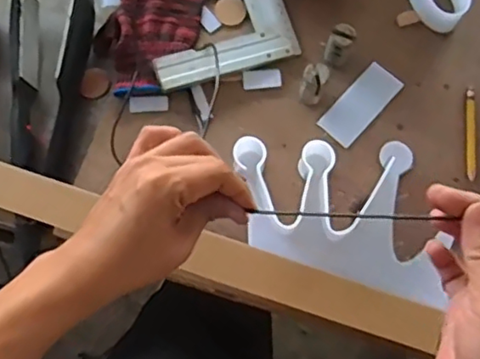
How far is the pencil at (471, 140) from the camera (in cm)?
59.7
